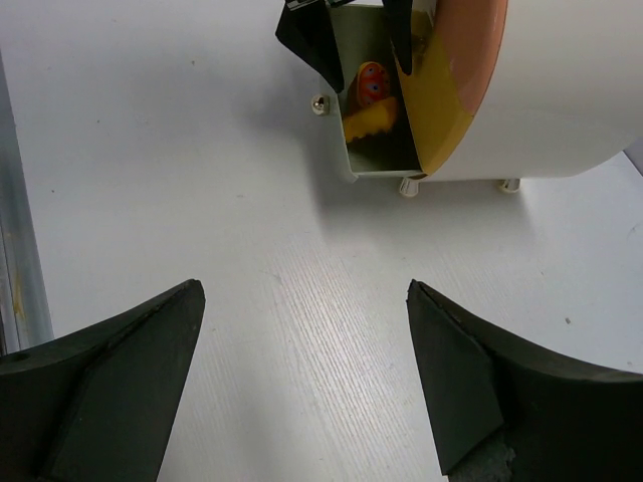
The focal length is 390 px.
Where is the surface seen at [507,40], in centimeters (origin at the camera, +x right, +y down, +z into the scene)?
(11.7, -12.9, 24.4)

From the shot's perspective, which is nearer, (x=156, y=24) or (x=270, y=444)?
(x=270, y=444)

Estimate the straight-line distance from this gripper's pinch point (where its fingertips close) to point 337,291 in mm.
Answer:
252

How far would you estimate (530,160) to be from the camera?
0.329 meters

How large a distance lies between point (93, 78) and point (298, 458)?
475mm

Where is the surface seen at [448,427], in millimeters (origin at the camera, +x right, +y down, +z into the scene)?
(34, 49, 106)

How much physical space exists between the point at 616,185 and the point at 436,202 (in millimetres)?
248

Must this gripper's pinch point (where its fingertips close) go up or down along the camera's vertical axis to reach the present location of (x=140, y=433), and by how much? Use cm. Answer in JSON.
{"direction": "down", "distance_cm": 3.1}

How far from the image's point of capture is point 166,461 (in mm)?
325

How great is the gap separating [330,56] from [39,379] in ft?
1.132

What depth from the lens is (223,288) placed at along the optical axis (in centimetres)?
38.6

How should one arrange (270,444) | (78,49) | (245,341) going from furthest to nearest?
(78,49), (245,341), (270,444)

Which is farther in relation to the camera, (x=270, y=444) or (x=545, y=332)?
(x=545, y=332)

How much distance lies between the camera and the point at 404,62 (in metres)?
0.326

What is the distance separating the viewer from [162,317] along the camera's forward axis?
0.367 ft

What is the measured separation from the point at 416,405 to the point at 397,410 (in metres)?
0.019

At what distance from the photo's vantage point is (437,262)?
0.425m

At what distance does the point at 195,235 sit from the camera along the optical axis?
0.403 meters

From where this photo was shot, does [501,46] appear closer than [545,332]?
Yes

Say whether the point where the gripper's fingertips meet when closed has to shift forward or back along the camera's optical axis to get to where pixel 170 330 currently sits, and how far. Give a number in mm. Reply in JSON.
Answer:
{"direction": "back", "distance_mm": 32}

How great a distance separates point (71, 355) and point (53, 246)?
372mm

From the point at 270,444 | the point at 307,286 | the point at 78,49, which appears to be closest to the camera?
the point at 270,444

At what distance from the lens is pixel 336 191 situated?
0.443 m

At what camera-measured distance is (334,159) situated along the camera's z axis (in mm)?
459

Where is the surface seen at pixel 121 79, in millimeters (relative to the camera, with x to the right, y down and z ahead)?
(-241, -200, 467)

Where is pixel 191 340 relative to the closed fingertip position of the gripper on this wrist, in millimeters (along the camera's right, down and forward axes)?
(-39, 16, -13)

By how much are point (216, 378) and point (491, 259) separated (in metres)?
0.313
